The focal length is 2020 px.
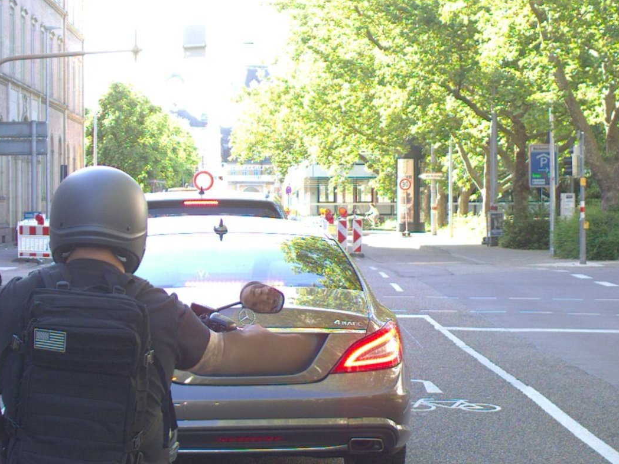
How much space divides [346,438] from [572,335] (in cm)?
1473

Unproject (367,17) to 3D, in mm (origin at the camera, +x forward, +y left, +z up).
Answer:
(76956, -2205, 8111)

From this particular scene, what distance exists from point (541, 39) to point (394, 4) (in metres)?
19.2

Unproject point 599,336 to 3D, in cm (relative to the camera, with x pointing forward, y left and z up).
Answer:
(2408, -344, -123)

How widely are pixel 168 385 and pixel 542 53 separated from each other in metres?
51.9

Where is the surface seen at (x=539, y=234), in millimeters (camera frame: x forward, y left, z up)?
(71240, -8082, -65)

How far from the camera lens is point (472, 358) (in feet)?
66.3

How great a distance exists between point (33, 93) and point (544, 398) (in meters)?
57.7

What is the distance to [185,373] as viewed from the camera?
16.9 feet

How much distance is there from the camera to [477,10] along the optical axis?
60.7 metres

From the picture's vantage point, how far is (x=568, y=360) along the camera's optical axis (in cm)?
2009

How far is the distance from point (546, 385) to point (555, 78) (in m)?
39.4

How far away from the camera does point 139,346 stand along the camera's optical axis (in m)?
4.83

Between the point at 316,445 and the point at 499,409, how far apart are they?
5462 mm

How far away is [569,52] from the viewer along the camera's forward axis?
55645 millimetres

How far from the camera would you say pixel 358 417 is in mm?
9690

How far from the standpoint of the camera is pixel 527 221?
235 ft

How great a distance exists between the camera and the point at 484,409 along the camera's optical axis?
15.0 meters
